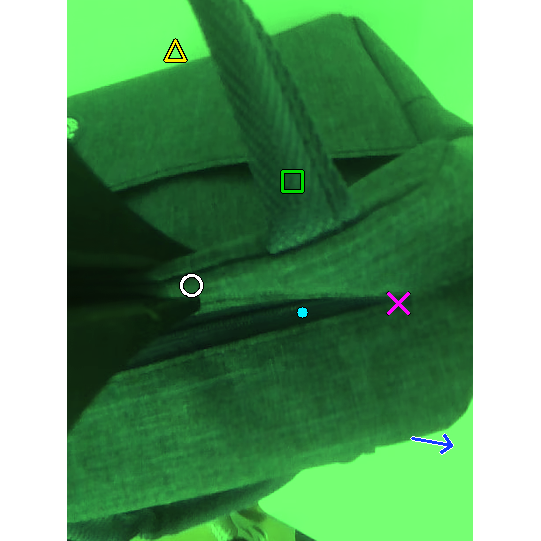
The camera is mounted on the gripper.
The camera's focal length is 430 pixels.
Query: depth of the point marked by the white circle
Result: 9.8 cm
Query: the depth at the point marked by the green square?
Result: 9.6 cm
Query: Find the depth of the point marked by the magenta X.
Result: 11.0 cm
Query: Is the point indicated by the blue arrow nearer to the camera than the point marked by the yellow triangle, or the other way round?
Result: the point marked by the yellow triangle
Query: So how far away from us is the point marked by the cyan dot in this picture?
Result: 11.5 cm
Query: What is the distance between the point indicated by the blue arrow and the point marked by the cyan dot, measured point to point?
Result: 39.5 cm
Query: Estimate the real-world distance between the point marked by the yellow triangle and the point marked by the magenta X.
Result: 19.9 cm
